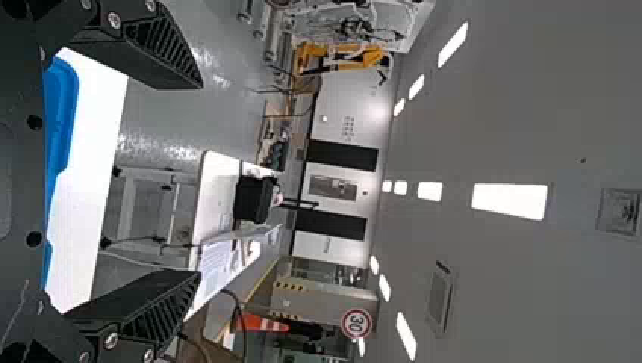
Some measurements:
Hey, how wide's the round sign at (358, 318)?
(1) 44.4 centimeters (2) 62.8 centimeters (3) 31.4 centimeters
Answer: (1) 44.4 centimeters
